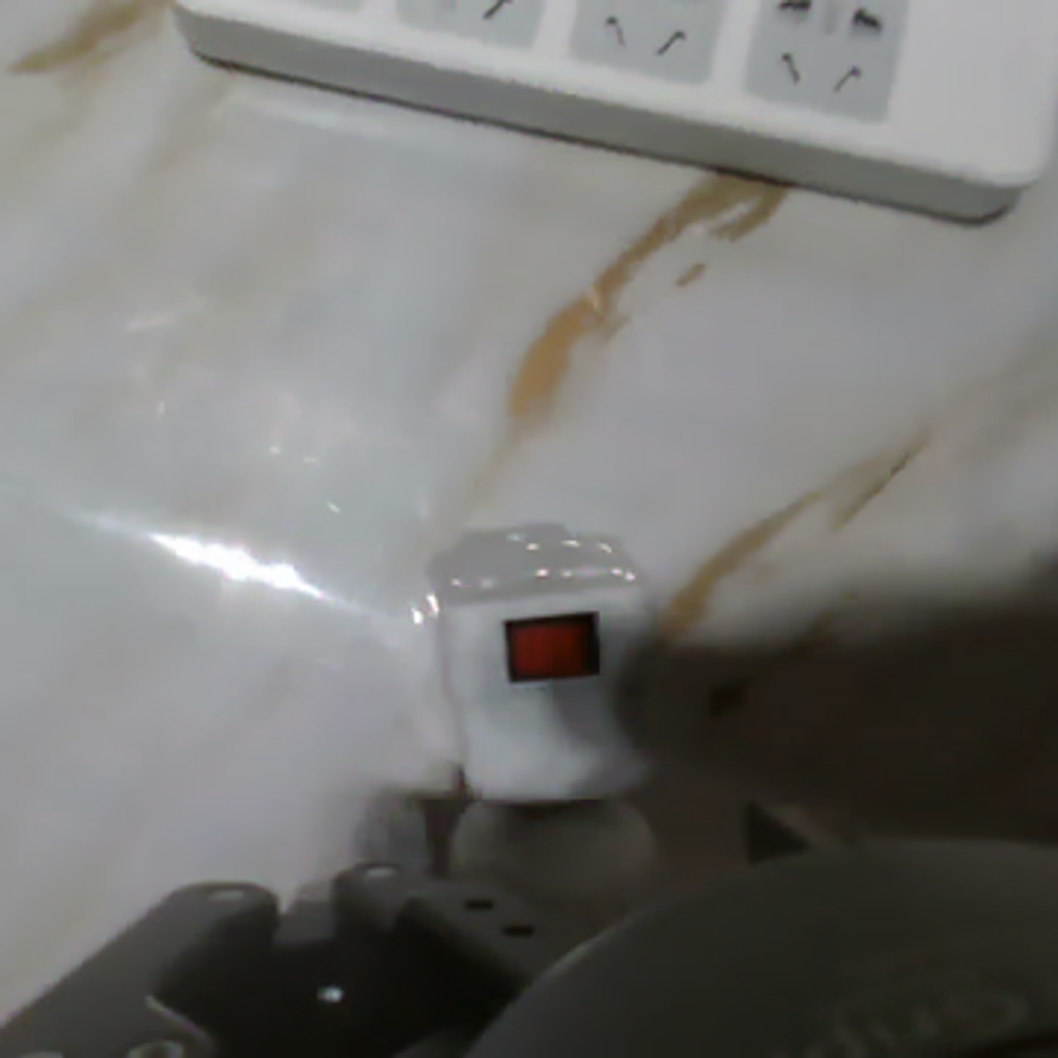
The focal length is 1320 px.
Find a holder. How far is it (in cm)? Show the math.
Location: (542, 692)
Opposite edges: (440, 672), (631, 656)
Apparent size = sqrt((631 - 440)^2 + (672 - 656)^2) = 192 px
Real size: about 3.8 cm
Distance from the camera = focal length * real size / apparent size = 1320 * 3.8 / 192 = 26.1 cm
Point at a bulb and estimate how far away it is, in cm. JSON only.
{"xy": [556, 847], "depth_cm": 28.5}
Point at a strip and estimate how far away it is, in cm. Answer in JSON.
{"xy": [665, 72], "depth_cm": 31.4}
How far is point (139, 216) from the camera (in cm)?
34.7
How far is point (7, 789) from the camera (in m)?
0.336
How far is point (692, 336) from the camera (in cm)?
34.0
